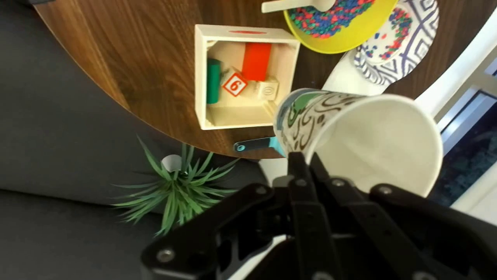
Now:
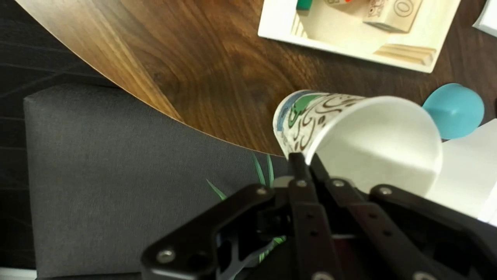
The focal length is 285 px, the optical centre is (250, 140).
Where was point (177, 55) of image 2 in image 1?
[135, 75]
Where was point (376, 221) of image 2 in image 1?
on the gripper
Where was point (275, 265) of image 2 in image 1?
on the gripper
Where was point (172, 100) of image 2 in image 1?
[126, 98]
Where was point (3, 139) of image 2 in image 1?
out of view
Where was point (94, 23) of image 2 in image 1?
[91, 47]
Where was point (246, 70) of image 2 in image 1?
[176, 93]
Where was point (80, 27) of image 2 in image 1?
[82, 48]
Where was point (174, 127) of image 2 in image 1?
hidden
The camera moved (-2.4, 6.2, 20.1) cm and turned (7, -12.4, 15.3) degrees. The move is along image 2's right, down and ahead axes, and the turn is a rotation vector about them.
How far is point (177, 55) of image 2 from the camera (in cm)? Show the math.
In image 1: (135, 75)
Lens distortion: small
Without the rotation = (135, 75) rotated by (-7, 12.4, -15.3) degrees = (195, 136)
Shift in y = 136 - 55 = 81 px
Pixels from centre = 136 - 140 = -4 px
Depth = (focal length · move down - pixels from centre · move ahead) / shift = (285 · 6.2 - (-4) · 20.1) / 81 = (1767 - (-80.4)) / 81 = 1847.4 / 81 = 22.8 cm
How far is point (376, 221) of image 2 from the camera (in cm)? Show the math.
In image 1: it moves with the camera, so can't triangulate
Depth by eye ≈ 9.4 cm
